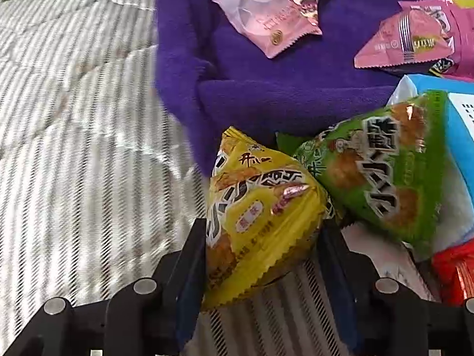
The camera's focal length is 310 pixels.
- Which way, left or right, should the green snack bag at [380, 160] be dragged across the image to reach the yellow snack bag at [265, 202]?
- Left.
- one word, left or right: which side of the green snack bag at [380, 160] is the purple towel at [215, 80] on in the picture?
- Left.
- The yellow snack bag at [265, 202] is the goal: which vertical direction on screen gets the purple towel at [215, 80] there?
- Down.
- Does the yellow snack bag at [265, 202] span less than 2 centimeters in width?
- No.
